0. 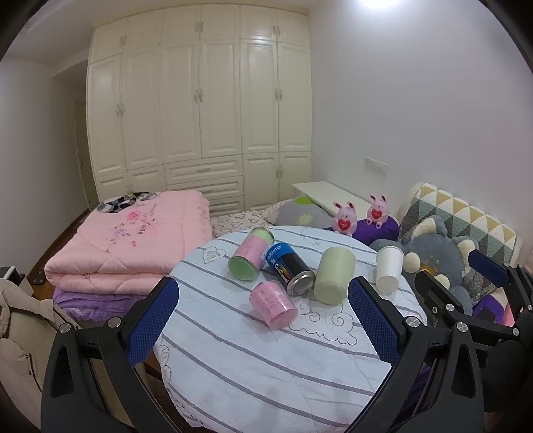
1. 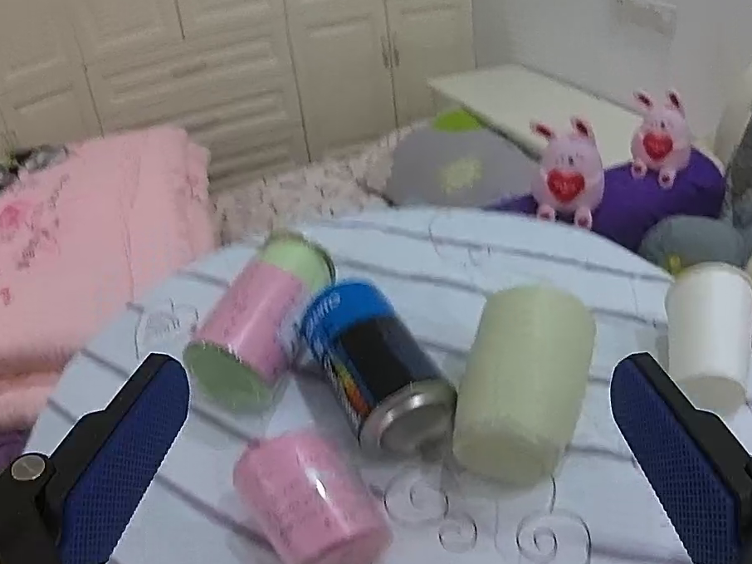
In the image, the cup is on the right.
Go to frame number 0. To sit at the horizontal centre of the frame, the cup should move left.
